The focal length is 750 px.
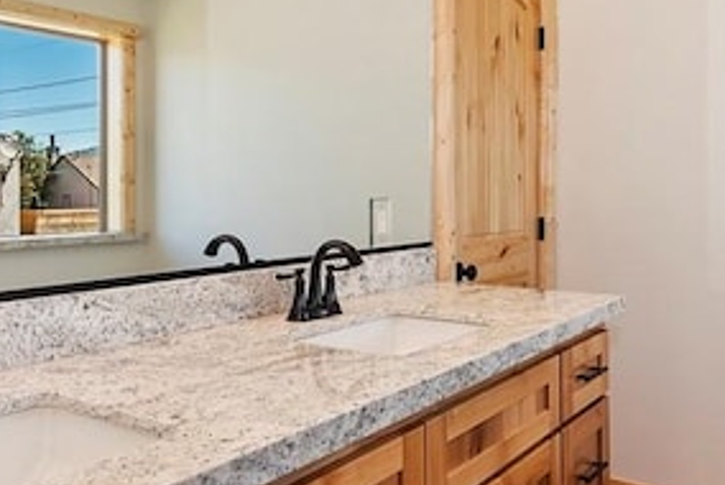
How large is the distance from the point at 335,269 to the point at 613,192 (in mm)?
1559

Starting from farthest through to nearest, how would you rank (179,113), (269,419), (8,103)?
(179,113) > (8,103) > (269,419)

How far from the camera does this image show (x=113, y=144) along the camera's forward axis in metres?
1.45

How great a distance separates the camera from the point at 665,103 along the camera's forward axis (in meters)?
2.83

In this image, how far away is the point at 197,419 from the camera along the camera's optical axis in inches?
37.6

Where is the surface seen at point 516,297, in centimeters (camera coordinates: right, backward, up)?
(42, -206, -14)

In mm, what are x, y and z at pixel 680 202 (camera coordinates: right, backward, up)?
(1203, -2823, 158)

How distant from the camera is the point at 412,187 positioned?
231 centimetres

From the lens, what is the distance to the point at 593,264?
3.04m

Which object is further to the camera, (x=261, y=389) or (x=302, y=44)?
(x=302, y=44)

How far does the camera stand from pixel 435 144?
2.34 metres

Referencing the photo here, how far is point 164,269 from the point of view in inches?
59.8

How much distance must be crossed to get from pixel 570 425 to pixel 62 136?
127 cm

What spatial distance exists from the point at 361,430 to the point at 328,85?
1208mm

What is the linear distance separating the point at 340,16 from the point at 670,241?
1.60 metres

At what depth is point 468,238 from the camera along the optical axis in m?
2.52

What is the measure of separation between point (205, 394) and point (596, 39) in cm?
245

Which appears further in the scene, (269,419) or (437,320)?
(437,320)

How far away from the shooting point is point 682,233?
2.83 metres

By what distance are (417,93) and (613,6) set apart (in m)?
1.14

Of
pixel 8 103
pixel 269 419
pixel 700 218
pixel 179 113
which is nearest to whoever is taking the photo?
pixel 269 419

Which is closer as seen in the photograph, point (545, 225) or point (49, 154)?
point (49, 154)

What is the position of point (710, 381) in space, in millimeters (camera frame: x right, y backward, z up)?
(1290, -2814, -505)
